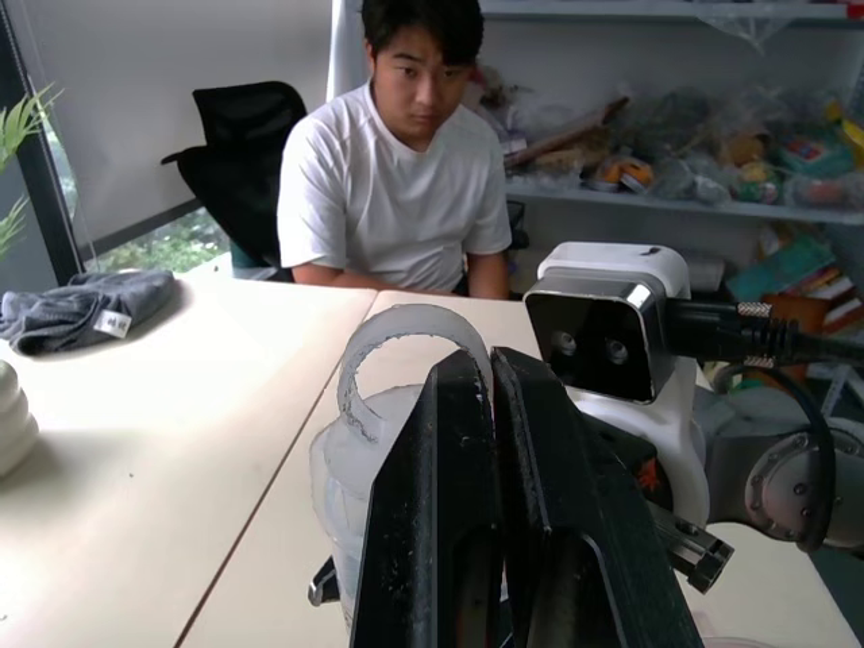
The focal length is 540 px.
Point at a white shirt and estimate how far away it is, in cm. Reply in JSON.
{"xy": [382, 209], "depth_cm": 101.4}
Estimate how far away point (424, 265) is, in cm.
111.0
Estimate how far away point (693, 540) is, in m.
0.143
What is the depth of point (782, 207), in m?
1.416
